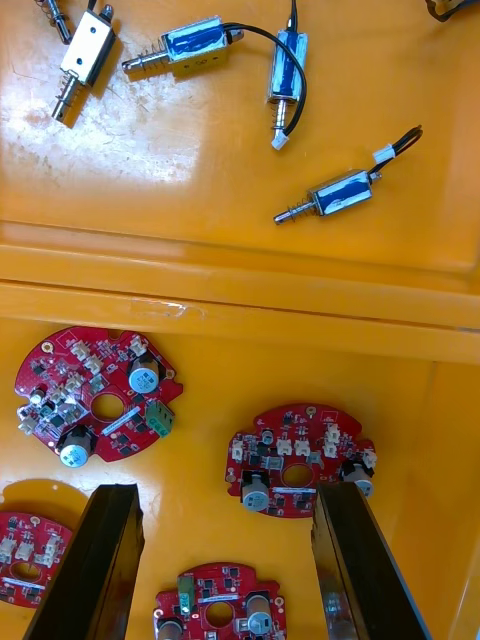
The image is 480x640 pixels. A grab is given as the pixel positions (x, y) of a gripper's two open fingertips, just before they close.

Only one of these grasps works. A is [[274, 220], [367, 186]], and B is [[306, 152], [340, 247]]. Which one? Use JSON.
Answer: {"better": "B", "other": "slips"}

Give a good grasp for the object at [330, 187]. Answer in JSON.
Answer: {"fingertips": [[307, 169], [330, 234]]}

